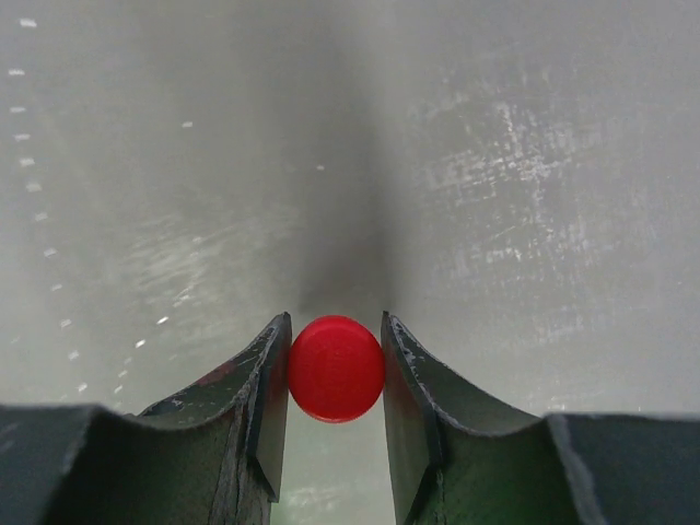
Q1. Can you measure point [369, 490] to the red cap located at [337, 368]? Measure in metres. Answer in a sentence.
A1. Point [369, 490] and the red cap located at [337, 368] sit about 0.090 metres from each other.

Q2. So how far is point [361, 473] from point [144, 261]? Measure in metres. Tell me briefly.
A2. distance from point [361, 473] to point [144, 261] is roughly 0.123 metres

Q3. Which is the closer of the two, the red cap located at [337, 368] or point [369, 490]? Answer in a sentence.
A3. Between the red cap located at [337, 368] and point [369, 490], the lens is nearest to the red cap located at [337, 368].

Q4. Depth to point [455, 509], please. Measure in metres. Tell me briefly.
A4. The scene depth at point [455, 509] is 0.062 metres.

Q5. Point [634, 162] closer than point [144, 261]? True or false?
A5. True

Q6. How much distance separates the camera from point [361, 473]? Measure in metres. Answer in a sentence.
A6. As far as I can tell, point [361, 473] is 0.182 metres from the camera.

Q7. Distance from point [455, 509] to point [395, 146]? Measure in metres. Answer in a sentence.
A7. A string stretched from point [395, 146] to point [455, 509] would measure 0.103 metres.

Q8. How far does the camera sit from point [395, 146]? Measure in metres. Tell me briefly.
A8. The distance from the camera to point [395, 146] is 0.135 metres.

